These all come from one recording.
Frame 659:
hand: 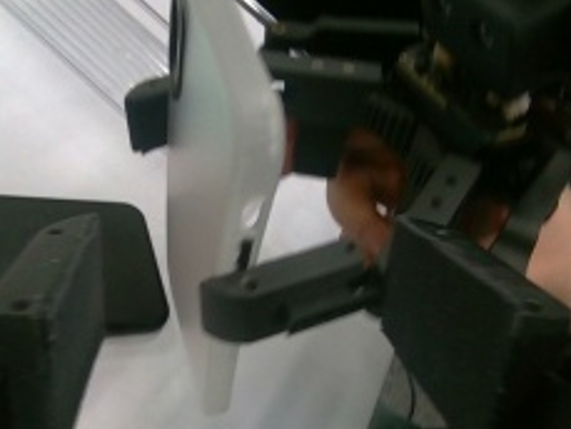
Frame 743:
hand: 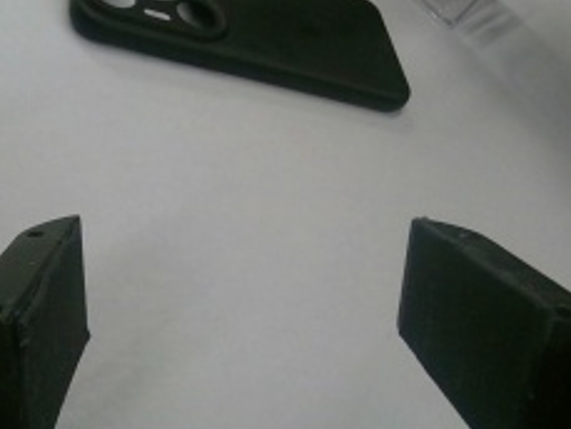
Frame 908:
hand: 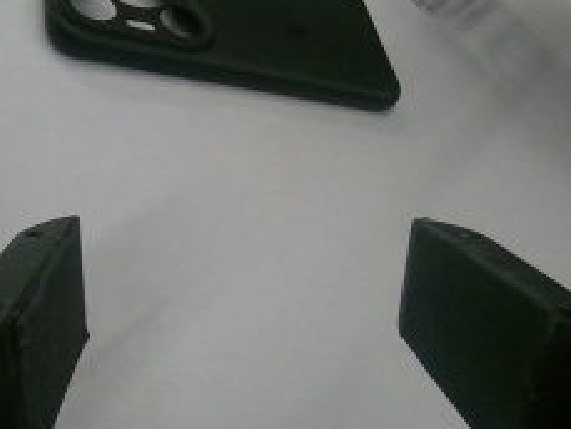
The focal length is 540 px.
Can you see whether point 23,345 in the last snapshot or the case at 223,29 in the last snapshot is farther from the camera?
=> The case at 223,29 in the last snapshot
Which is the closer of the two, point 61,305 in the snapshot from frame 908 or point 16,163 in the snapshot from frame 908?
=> Point 61,305 in the snapshot from frame 908
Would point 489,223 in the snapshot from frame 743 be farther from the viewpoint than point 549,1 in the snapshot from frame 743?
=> No
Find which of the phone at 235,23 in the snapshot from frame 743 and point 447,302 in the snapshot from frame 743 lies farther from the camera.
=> The phone at 235,23 in the snapshot from frame 743
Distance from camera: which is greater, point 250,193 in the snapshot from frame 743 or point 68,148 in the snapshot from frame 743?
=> Point 250,193 in the snapshot from frame 743
